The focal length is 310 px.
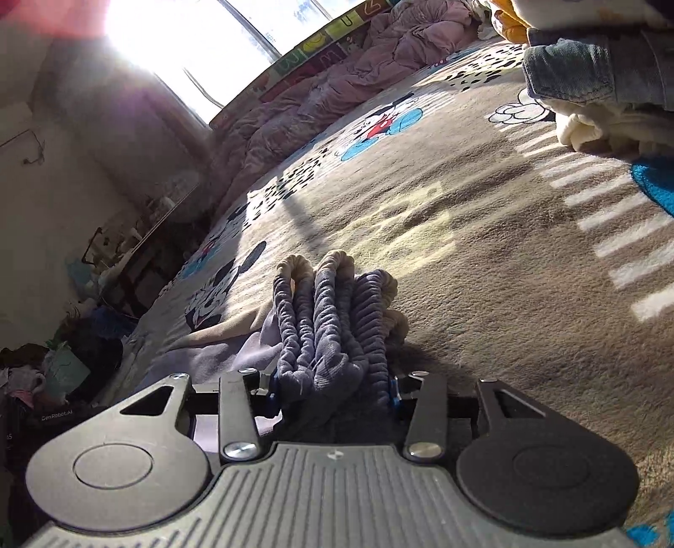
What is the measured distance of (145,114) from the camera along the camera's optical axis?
1527mm

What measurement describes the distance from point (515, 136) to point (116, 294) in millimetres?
1589

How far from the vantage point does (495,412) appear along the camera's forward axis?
66 millimetres

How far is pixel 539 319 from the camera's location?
0.122m

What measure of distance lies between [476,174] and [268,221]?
401mm

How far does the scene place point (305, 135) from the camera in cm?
116.7

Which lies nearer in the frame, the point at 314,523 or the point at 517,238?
the point at 314,523

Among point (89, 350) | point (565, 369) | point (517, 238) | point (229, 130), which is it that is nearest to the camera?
point (565, 369)

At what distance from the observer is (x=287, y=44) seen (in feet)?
4.161

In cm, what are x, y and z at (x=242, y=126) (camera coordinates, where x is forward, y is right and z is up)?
(139.2, -45.9, 79.7)

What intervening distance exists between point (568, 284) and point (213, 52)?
1.900 metres

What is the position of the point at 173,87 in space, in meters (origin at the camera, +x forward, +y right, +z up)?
(1.454, -0.977, 1.203)

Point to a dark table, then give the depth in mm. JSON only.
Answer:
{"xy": [131, 264], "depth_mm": 1276}

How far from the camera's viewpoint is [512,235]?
0.543 ft

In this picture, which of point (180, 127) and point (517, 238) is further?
point (180, 127)

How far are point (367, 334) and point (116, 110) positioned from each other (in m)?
2.349

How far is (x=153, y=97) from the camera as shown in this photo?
4.789 feet

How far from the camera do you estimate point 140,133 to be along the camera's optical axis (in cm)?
161.4
